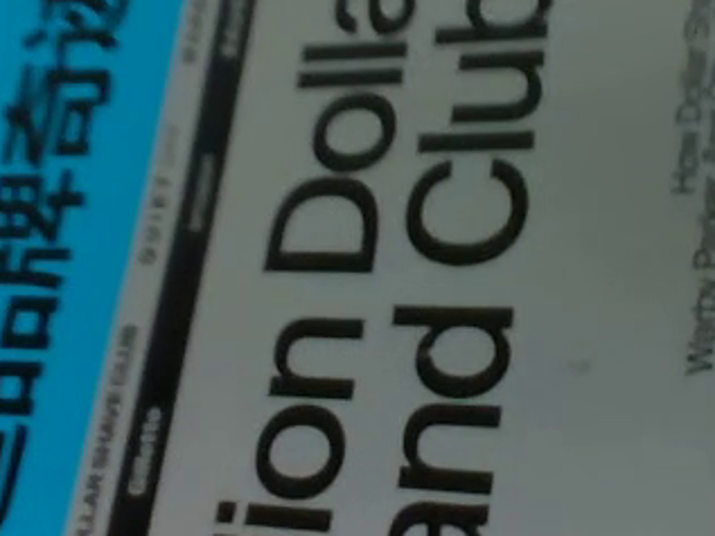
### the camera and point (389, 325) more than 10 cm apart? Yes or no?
Yes

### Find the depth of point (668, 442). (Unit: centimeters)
The camera is 21 cm from point (668, 442).

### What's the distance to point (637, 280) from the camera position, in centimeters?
Roughly 22 cm from the viewpoint.

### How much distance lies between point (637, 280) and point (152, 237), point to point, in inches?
Close to 4 in.

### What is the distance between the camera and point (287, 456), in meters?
Estimated at 0.24 m.

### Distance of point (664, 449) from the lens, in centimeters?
Roughly 21 cm.

